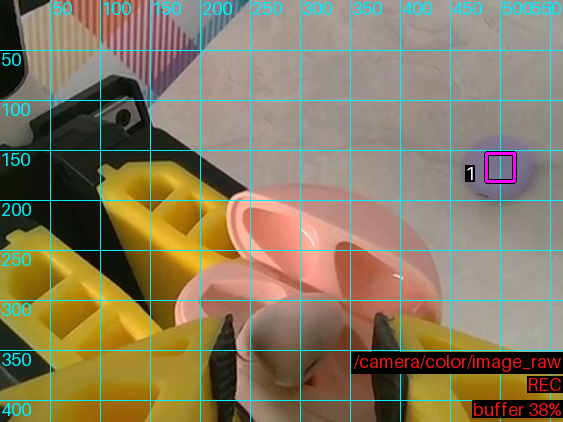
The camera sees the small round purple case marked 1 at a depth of 399 millimeters.
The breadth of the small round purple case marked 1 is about 51 millimeters.
